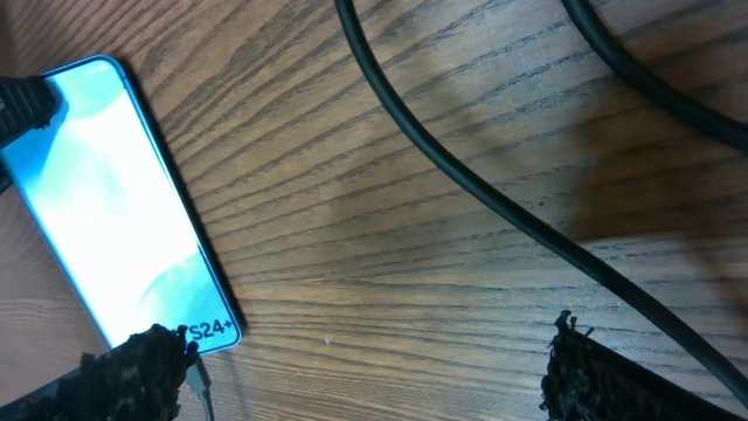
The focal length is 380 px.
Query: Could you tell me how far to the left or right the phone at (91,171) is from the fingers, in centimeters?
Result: left: 14.2
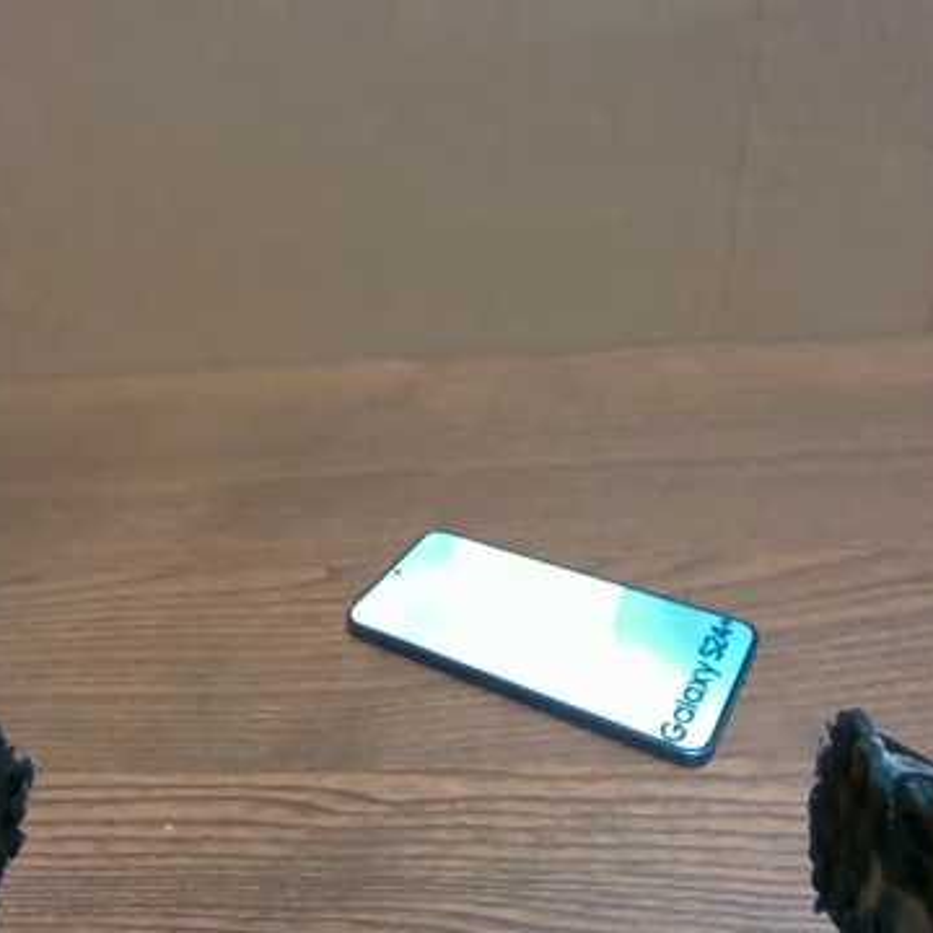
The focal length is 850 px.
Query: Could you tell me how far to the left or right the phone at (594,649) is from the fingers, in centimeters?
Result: right: 6.6
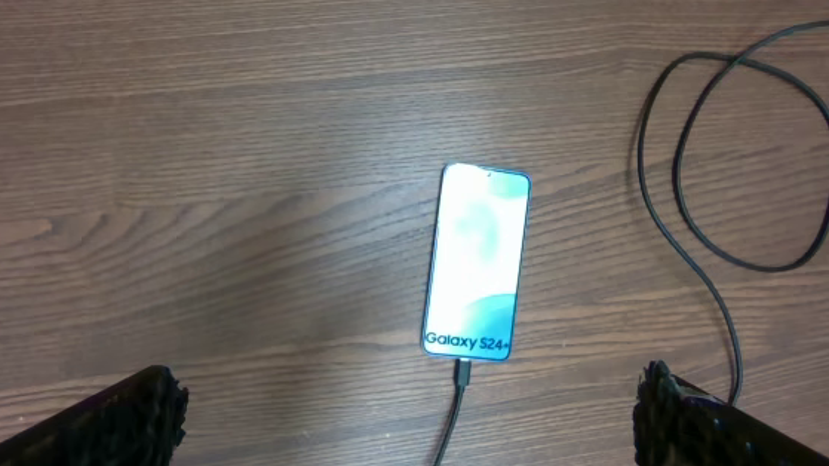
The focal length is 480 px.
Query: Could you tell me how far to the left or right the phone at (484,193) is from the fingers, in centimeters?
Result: right: 5.7
